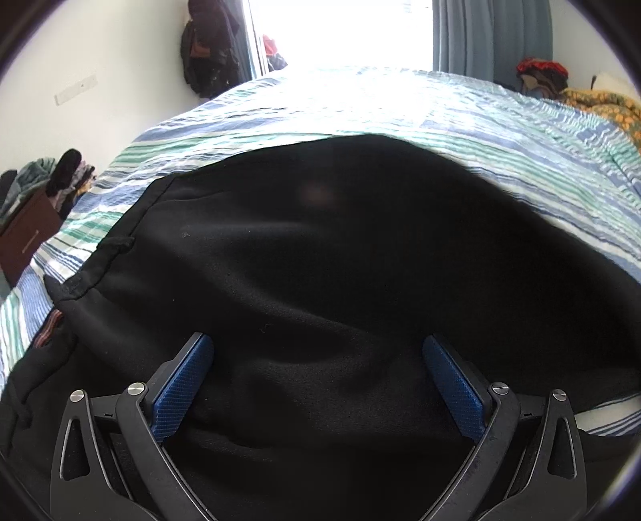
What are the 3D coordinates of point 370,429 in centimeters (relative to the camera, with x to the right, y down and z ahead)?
(2.3, 7.2, 9.0)

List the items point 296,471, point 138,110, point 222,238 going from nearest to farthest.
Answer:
1. point 296,471
2. point 222,238
3. point 138,110

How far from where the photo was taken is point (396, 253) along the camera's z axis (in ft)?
0.482

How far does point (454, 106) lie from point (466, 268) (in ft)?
1.703

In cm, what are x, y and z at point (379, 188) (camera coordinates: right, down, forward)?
(4.7, -5.8, 17.8)

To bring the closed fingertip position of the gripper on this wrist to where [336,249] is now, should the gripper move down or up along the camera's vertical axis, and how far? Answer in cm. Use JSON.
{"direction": "up", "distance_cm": 4.5}

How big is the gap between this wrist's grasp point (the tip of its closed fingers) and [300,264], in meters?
0.039

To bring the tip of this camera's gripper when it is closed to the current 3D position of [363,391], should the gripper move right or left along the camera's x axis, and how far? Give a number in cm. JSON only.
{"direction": "right", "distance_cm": 2.2}

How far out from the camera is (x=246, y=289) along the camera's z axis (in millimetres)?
133

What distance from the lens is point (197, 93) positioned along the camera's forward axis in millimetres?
1683

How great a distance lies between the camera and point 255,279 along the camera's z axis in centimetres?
13.8

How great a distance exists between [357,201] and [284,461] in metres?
0.165

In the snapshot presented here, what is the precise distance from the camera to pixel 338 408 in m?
0.098

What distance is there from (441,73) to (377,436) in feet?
4.898

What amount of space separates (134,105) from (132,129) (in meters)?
0.193

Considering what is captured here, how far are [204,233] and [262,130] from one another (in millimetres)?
255

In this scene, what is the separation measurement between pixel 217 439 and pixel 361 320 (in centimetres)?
9.5

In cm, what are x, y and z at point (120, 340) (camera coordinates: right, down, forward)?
(-11.9, 4.5, 11.0)

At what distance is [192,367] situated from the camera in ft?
0.298

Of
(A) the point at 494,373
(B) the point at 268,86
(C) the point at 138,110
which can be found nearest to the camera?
(A) the point at 494,373

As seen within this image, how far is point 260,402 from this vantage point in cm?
10.1

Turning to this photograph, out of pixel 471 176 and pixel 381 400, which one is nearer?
pixel 381 400

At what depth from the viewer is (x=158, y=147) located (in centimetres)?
37.9

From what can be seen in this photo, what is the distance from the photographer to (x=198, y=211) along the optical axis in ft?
0.553

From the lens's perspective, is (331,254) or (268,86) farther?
(268,86)

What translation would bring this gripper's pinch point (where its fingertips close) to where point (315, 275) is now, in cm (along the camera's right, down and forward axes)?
(-0.1, -3.0, 1.0)

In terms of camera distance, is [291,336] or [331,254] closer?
[291,336]
